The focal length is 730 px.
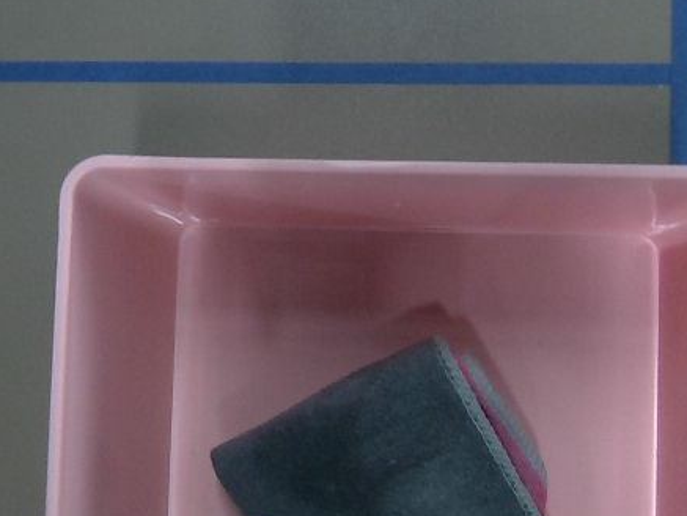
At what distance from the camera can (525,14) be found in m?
0.35

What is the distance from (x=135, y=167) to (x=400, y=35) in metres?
0.16

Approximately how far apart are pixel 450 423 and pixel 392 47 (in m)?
0.18

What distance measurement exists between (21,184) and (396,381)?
0.21m

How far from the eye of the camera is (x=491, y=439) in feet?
0.99

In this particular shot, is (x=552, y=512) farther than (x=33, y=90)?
No

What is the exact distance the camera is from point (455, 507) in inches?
11.73

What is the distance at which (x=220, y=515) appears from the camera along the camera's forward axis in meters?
0.34

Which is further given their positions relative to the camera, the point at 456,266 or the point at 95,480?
the point at 456,266

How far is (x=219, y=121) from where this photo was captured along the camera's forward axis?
1.163 feet

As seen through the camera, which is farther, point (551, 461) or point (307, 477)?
point (551, 461)

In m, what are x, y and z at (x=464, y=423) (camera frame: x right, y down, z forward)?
(0.051, 0.069, 0.301)

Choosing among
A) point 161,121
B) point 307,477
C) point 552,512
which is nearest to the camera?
point 307,477

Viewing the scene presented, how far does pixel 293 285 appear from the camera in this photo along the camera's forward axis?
0.34 m

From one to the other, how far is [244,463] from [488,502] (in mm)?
103

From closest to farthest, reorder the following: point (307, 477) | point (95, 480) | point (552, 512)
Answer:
1. point (95, 480)
2. point (307, 477)
3. point (552, 512)

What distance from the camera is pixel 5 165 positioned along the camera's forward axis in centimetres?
36.1

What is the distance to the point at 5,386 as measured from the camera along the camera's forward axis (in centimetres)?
35.4

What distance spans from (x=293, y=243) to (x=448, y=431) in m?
0.11

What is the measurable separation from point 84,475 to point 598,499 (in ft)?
0.73

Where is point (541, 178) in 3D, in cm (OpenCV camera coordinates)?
(6.6, -2.7, 24.4)

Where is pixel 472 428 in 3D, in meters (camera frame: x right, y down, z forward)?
(0.054, 0.071, 0.301)

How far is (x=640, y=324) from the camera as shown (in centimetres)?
33.2
